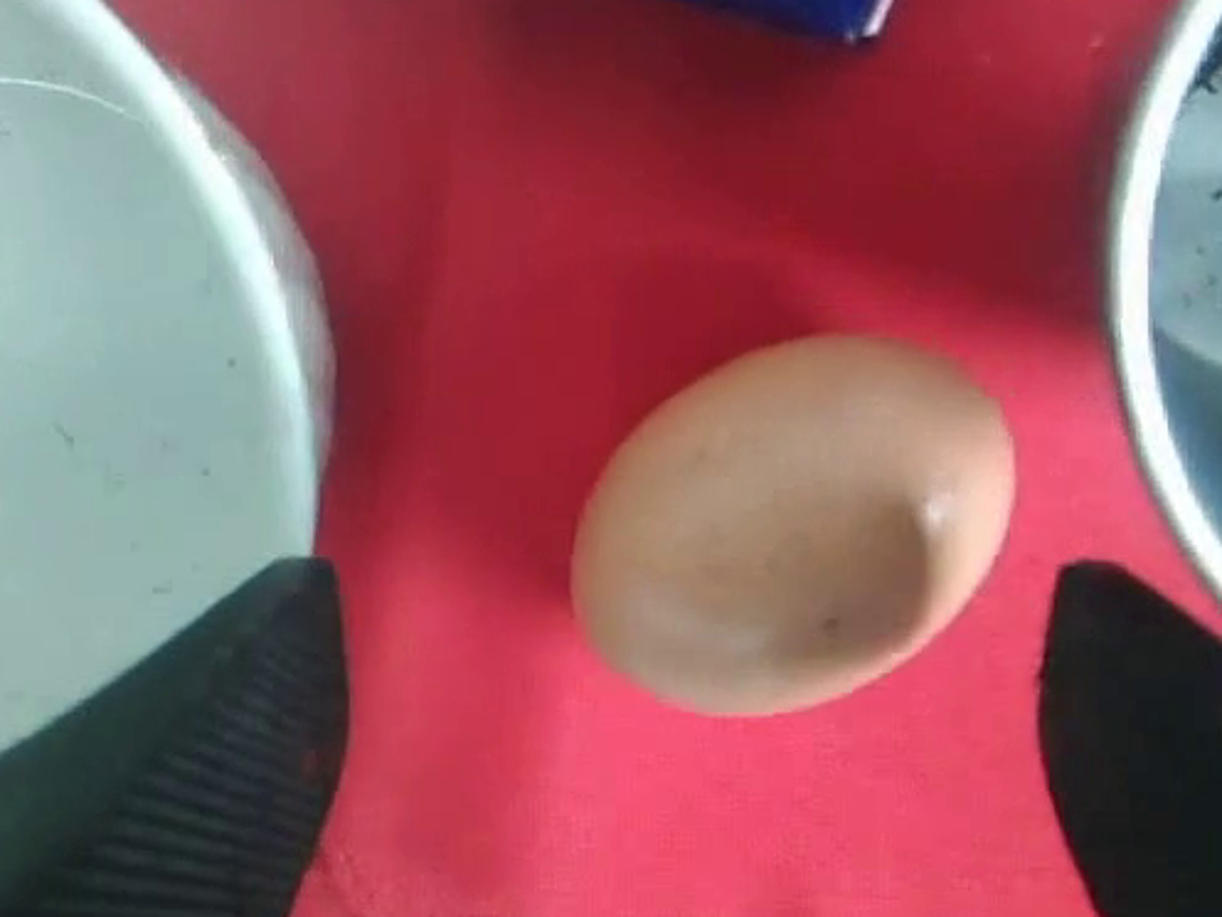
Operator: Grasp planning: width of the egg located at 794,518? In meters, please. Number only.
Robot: 0.058
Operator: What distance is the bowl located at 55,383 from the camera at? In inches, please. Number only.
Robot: 7.2
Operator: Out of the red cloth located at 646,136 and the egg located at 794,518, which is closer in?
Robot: egg
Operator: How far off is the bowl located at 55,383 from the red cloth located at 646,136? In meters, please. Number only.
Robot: 0.097
